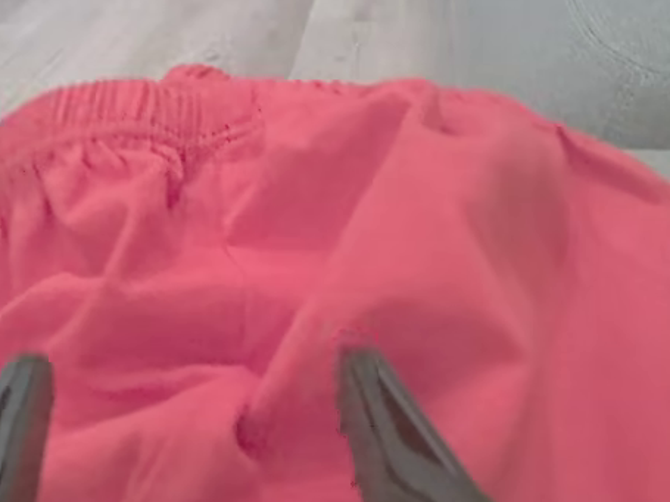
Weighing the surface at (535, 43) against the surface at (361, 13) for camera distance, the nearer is the surface at (535, 43).
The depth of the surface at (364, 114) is 14.5cm.
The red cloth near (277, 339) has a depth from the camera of 12.4cm.
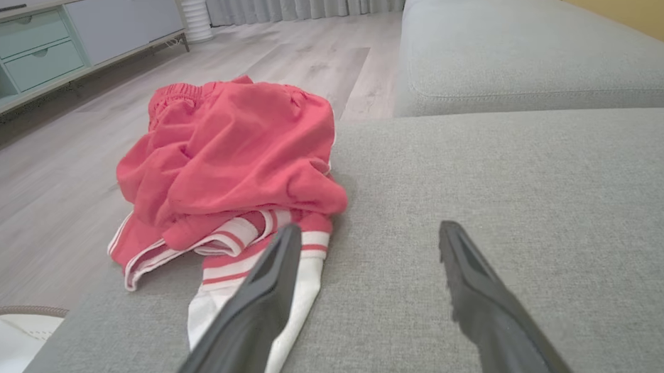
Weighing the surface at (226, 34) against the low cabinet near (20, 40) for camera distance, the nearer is the low cabinet near (20, 40).
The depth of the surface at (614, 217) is 21.5cm.
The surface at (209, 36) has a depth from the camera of 321.1cm.
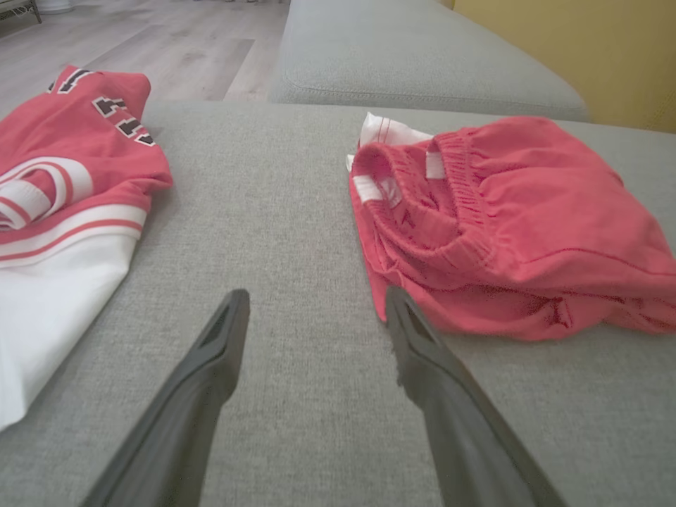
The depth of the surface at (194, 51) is 181.4cm.
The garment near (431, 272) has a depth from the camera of 16.9cm.
